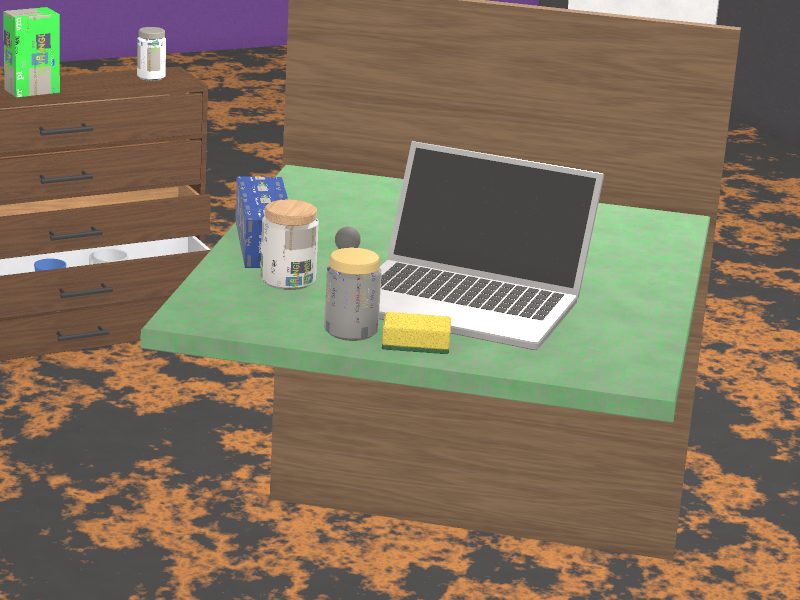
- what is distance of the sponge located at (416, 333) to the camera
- 266 cm
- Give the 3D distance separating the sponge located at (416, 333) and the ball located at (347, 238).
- 37 cm
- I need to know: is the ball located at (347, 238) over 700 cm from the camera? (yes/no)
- no
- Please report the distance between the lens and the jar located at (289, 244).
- 282 cm
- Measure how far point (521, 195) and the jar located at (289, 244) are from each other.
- 36 cm
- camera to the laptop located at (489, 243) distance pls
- 292 cm
